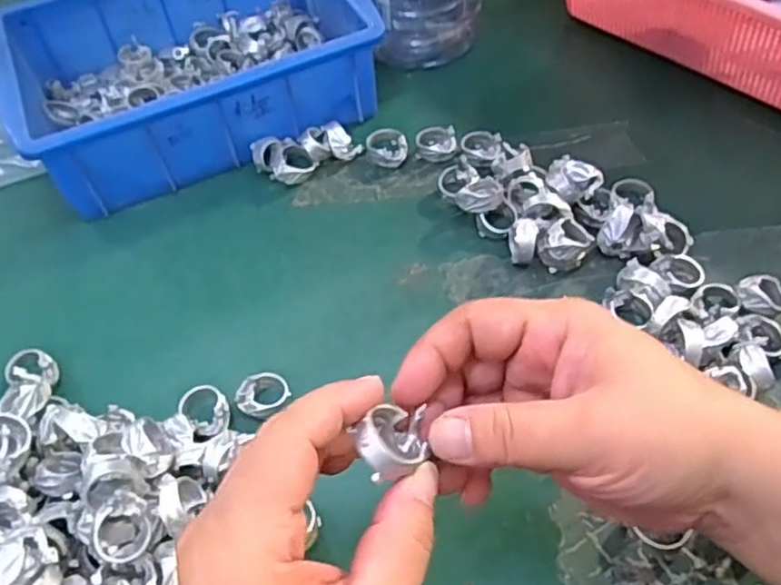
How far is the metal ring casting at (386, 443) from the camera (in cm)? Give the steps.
Opposite edges: (355, 446), (429, 446)
Actual size ≈ 2.5 cm
Apparent size = 429 - 355 = 74 px
Focal length ≈ 670 px
Depth = focal length · actual size / apparent size = 670 · 2.5 / 74 = 22.6 cm
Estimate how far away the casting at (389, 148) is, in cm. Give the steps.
Opposite edges: (365, 148), (408, 148)
Actual size ≈ 2.9 cm
Apparent size = 408 - 365 = 43 px
Depth = focal length · actual size / apparent size = 670 · 2.9 / 43 = 45.2 cm
